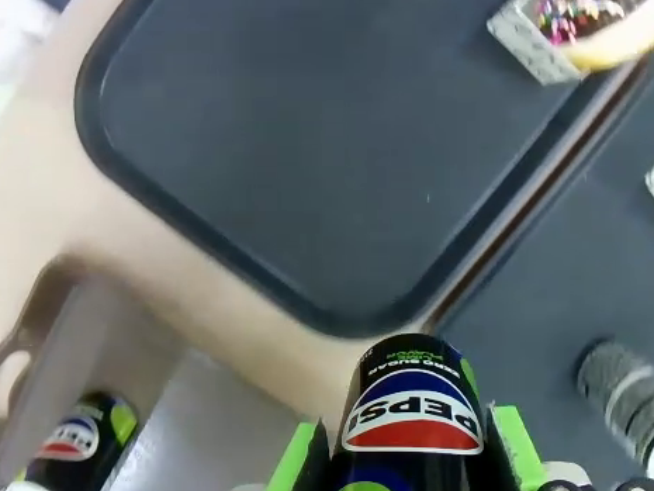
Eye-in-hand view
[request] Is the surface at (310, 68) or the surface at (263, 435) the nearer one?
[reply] surface at (310, 68)
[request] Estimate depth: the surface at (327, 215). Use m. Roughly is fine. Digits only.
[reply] 0.31
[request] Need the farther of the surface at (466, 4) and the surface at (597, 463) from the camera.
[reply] surface at (597, 463)
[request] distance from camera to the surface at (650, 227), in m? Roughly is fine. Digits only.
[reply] 0.31
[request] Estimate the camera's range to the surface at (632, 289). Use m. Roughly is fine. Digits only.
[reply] 0.32
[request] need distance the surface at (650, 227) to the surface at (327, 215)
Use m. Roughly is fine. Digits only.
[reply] 0.23
